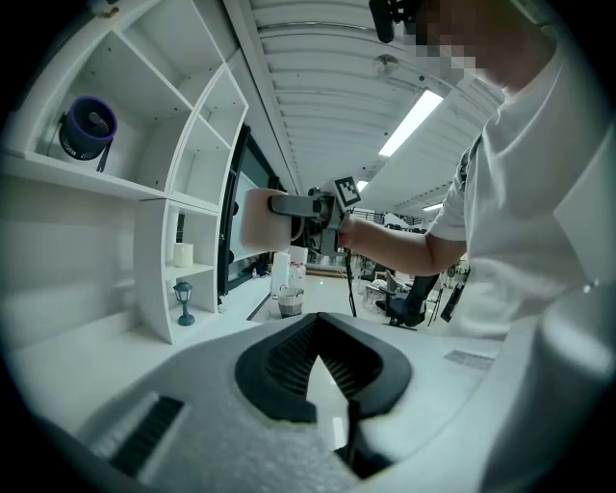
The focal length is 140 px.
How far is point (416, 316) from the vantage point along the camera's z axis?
51.45 inches

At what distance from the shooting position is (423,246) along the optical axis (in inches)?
12.64

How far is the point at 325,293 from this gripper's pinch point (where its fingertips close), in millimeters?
3167

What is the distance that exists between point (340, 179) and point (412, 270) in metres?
0.29

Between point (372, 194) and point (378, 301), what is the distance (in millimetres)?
3609

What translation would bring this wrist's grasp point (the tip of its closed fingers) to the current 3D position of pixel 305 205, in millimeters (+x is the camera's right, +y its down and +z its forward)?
(-16, -115, 114)

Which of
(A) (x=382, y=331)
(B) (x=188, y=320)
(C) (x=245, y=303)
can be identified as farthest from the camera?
(C) (x=245, y=303)

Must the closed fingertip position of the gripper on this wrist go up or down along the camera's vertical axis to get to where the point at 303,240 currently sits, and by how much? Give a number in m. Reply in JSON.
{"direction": "up", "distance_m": 0.063}

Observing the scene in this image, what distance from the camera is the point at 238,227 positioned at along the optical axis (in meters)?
2.00

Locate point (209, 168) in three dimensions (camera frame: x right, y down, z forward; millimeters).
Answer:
(-514, -391, 599)

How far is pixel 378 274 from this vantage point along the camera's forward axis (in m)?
2.77

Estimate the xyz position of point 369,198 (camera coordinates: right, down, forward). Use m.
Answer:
(1.971, -1.565, 4.613)

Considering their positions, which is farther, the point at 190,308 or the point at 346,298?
the point at 346,298

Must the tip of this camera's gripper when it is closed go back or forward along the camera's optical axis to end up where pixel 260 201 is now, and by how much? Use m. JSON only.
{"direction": "forward", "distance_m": 0.096}

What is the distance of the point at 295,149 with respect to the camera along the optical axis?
261.6 centimetres

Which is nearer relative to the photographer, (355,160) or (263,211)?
(263,211)

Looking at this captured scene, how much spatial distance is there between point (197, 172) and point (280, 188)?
11.672ft

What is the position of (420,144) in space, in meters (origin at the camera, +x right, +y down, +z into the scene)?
(1.771, -1.626, 1.747)

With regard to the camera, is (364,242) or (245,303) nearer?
(364,242)

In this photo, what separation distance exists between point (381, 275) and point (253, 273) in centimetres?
247.9

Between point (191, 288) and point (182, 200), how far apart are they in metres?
0.35

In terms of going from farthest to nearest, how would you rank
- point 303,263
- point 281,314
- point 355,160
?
point 303,263 → point 355,160 → point 281,314

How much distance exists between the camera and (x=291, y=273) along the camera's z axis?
10.609 feet

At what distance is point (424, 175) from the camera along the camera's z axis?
2579mm

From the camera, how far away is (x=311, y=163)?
3085mm

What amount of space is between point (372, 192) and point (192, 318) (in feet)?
15.44

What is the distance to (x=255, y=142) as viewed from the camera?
2.04m
